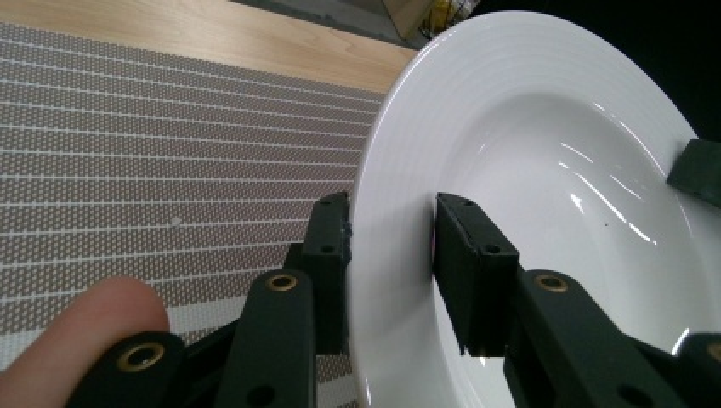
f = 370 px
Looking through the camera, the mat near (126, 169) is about seventeen centimetres away.
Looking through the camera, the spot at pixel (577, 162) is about seventeen centimetres away.
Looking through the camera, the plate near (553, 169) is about seventeen centimetres away.
